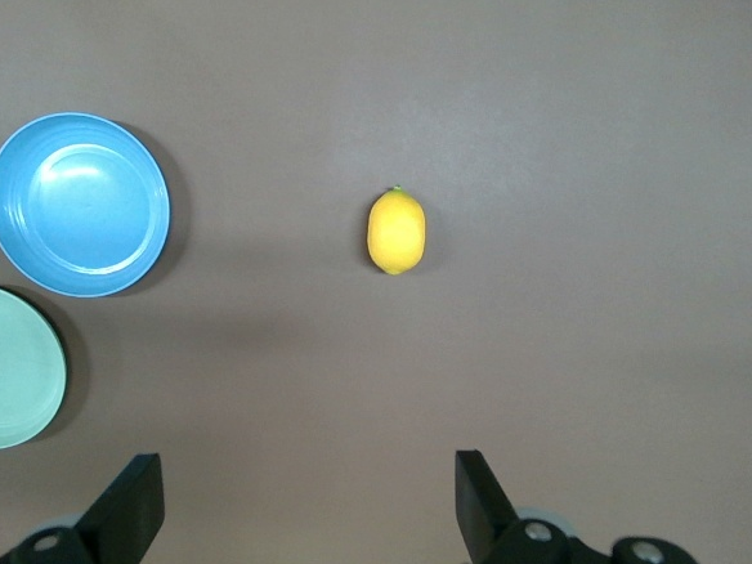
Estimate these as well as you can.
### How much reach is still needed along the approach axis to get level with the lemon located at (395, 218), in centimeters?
34.1 cm.

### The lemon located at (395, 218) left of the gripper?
No.

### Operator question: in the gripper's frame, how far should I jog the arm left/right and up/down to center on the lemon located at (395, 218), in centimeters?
6.6 cm to the right, then 8.0 cm up.

